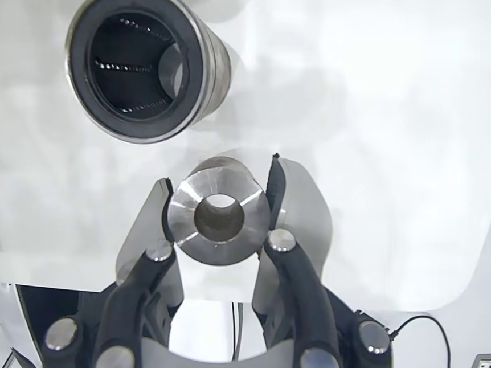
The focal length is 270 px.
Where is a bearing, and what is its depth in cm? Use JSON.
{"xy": [142, 62], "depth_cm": 13.5}
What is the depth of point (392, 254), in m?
0.172
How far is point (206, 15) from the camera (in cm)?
14.2
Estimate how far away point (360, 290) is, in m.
0.185
